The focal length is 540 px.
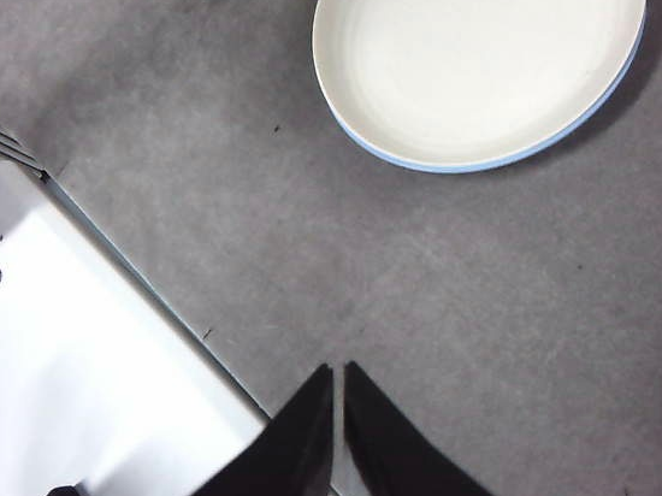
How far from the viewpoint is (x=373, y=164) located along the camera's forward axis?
368 millimetres

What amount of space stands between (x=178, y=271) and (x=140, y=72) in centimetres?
19.1

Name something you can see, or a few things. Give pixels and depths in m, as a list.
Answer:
- white plate (476, 48): 0.355 m

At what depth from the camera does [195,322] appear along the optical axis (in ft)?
1.26

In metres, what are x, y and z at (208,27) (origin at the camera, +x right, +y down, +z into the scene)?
(-0.102, -0.185, 0.458)

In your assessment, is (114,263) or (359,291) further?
(114,263)

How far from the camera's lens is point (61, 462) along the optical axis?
38.9 cm

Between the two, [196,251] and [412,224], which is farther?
[196,251]

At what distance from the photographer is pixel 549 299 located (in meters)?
0.30

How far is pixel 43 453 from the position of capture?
1.305 feet

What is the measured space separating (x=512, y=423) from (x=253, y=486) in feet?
0.82

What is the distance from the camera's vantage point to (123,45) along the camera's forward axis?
19.34 inches

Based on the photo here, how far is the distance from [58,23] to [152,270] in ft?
0.97

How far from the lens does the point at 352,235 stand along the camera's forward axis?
0.36 metres

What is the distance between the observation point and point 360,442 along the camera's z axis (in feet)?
0.30

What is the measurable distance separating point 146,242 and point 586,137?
1.033 feet

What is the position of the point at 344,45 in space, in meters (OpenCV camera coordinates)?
(0.010, -0.144, 0.387)

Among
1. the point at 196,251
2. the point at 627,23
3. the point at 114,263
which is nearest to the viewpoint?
the point at 627,23
